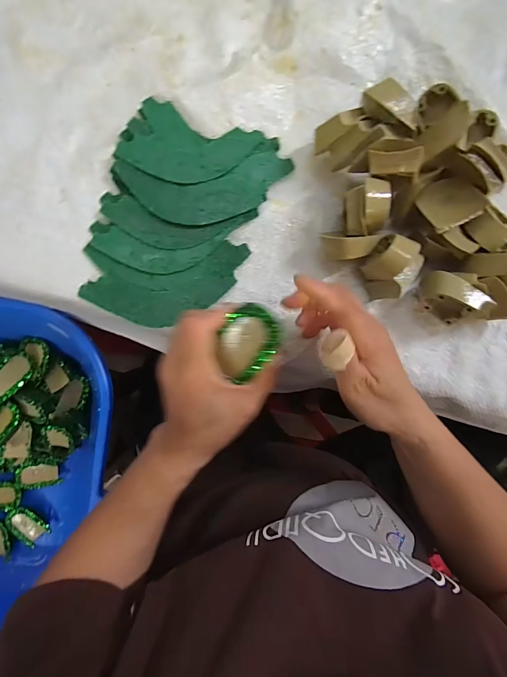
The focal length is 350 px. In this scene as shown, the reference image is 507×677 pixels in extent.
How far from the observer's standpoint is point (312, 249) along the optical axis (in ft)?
1.134

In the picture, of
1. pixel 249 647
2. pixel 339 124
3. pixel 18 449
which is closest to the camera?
pixel 249 647

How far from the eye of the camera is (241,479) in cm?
36.4

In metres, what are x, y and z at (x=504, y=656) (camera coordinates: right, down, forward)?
(0.140, 0.177, 0.193)

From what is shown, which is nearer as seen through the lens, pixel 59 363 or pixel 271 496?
pixel 271 496

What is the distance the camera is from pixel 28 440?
469 mm

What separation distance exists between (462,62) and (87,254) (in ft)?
1.431

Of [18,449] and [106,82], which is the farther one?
[18,449]

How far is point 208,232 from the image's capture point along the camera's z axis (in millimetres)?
323

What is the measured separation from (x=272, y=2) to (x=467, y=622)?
1.772ft

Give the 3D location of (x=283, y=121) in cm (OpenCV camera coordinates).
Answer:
(3.0, -21.8, 35.2)

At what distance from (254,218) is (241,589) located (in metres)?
0.299

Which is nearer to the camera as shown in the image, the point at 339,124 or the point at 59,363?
the point at 339,124

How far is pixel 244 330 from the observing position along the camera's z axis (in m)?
0.255

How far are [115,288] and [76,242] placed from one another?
57mm

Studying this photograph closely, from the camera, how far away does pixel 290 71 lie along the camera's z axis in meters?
0.351

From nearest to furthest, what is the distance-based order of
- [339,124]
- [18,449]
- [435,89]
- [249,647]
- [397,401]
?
[249,647] → [397,401] → [339,124] → [435,89] → [18,449]

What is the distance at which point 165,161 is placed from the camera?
1.057 ft

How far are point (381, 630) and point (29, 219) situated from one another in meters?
0.407

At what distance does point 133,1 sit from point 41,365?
0.430 m

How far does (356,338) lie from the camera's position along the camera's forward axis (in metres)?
0.235

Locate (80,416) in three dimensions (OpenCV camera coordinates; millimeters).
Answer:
(-252, 113, 495)

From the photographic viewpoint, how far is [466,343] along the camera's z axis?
346 mm
